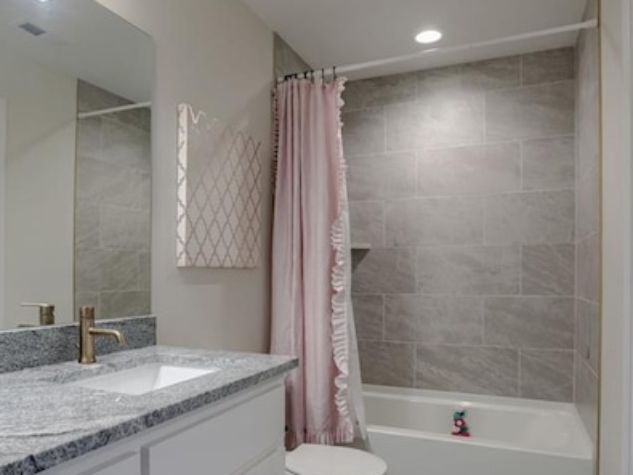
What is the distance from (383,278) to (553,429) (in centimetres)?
128

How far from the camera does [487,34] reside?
2851 mm

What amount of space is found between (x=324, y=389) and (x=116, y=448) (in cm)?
159

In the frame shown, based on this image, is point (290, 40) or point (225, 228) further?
point (290, 40)

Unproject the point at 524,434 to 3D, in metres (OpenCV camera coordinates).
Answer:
(1.17, 1.11, 2.78)

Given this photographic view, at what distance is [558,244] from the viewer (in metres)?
2.87

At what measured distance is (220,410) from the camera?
1.13 meters

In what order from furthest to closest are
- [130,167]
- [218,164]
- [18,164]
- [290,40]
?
[290,40] > [218,164] > [130,167] > [18,164]

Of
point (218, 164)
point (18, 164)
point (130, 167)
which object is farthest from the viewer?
point (218, 164)

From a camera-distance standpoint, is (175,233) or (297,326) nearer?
(175,233)

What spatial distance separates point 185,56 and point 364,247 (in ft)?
5.32

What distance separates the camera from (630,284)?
1513 mm

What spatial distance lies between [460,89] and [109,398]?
2.81 m

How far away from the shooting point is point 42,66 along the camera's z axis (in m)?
1.45

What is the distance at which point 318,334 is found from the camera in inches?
91.8

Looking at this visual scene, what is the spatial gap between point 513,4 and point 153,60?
69.8 inches

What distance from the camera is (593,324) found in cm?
214

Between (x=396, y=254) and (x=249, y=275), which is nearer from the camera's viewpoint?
(x=249, y=275)

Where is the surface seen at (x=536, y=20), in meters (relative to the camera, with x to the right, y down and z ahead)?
(1.12, -1.11, 2.71)

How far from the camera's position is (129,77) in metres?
1.73

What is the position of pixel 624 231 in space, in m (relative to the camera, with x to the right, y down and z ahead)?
(0.96, -0.01, 1.60)

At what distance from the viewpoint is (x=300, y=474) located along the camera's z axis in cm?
189

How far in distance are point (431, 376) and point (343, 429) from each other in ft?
3.16
